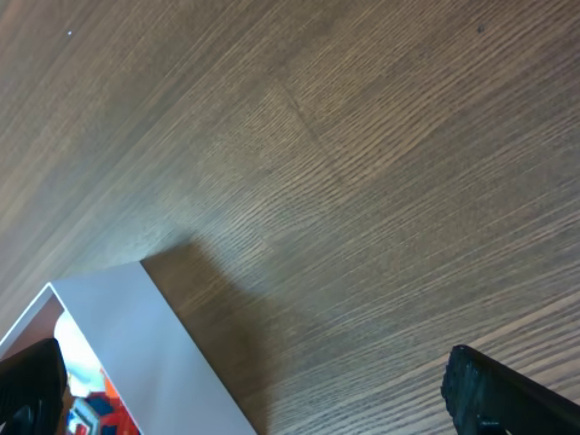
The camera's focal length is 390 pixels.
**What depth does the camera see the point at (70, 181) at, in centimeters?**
37.4 cm

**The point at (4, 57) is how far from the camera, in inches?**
15.8 in

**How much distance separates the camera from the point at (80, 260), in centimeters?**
37.6 cm

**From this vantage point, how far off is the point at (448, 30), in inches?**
9.6 in

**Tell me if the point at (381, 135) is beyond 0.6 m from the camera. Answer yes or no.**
no

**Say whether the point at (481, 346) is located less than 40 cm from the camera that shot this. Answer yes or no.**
yes

